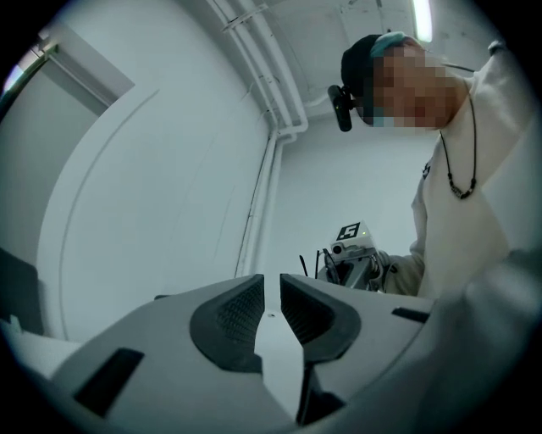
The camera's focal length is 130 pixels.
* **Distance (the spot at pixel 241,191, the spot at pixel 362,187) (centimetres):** 109.8
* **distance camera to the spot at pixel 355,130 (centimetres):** 130.0
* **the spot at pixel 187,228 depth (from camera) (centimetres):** 60.4
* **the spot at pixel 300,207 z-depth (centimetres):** 120.9
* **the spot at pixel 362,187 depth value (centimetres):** 103.2
